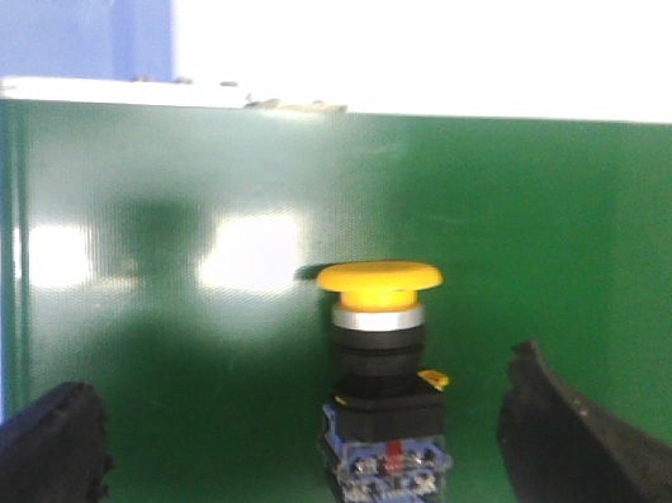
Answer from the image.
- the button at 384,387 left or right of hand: Right
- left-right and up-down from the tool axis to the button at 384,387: Right by 0.025 m; down by 0.025 m
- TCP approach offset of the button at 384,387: 0.068 m
